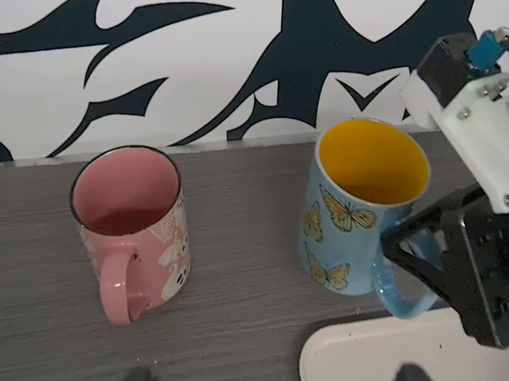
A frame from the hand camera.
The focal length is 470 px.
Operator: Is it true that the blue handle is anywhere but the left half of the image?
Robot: yes
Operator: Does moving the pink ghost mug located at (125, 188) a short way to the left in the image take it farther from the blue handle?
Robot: yes
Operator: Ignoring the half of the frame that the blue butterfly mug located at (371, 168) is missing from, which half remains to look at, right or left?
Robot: right
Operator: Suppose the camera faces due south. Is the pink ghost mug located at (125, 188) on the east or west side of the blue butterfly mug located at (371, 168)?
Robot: east
